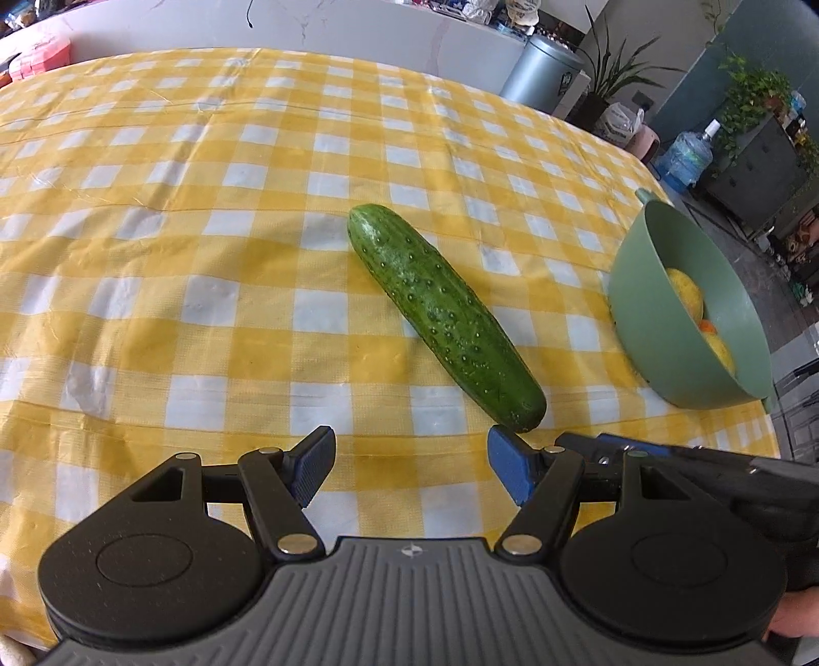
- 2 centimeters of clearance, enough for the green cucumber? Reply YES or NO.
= NO
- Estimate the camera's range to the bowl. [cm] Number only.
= 22.2
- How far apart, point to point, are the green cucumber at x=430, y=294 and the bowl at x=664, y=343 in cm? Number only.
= 16.7
